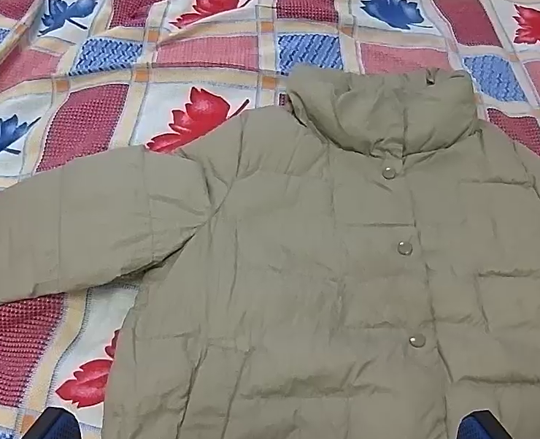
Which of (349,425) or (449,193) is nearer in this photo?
(349,425)

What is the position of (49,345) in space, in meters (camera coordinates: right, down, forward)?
(-0.225, 0.122, 0.408)

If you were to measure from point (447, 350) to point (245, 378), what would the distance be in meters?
0.19

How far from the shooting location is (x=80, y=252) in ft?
1.41

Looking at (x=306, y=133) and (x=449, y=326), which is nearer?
(x=449, y=326)

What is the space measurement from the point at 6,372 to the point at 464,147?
58.5 cm

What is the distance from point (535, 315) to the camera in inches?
15.75

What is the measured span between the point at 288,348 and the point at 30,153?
422 mm

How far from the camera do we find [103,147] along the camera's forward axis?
0.54 meters

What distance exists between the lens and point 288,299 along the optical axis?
0.41 metres

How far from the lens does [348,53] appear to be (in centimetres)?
65.0

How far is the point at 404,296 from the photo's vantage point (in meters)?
0.42

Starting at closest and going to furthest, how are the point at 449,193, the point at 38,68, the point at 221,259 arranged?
the point at 221,259, the point at 449,193, the point at 38,68

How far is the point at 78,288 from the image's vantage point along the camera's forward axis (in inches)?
16.25

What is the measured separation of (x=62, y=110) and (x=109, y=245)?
0.840 feet

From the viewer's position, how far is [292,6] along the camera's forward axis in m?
0.65

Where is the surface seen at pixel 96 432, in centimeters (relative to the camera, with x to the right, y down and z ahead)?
(-16.3, 19.3, 36.3)

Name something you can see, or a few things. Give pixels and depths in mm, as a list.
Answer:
- checked quilt (87, 90): 588 mm
- bed (187, 25): 646 mm
- stand-up collar (377, 112): 528 mm
- khaki quilted jacket (355, 337): 386 mm
